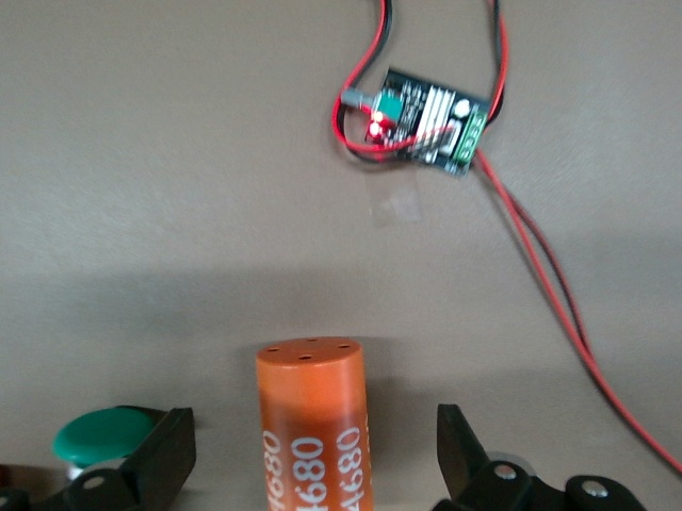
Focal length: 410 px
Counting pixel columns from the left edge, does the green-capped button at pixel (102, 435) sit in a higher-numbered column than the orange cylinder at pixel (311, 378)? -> no
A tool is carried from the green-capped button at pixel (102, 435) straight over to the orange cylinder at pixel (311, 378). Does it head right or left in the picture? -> right
